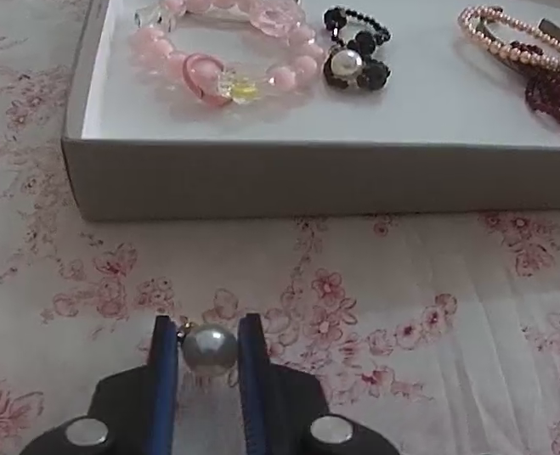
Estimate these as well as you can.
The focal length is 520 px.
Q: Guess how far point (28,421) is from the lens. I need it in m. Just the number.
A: 0.116
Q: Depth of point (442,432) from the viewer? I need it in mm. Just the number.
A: 129
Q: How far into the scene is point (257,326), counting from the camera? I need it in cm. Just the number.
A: 11.5
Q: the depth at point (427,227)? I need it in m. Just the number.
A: 0.172
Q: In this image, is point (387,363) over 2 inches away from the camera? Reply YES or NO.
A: YES
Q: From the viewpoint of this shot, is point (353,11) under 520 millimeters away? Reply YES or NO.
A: YES
